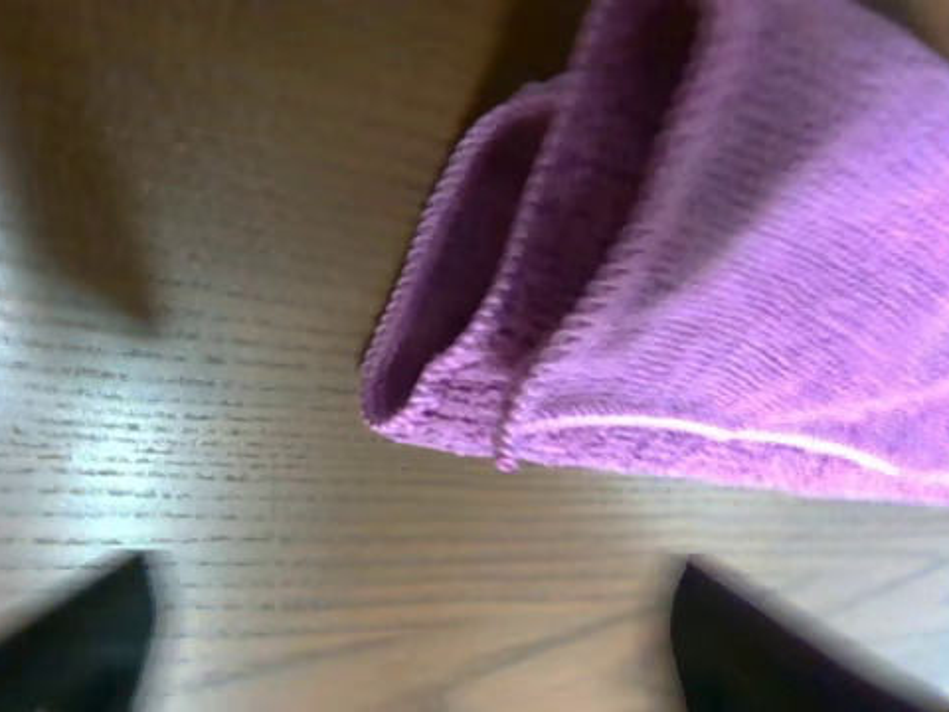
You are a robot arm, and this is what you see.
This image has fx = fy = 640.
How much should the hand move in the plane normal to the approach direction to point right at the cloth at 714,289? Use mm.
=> 64 mm right, 27 mm up
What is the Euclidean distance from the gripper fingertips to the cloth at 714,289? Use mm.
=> 87 mm
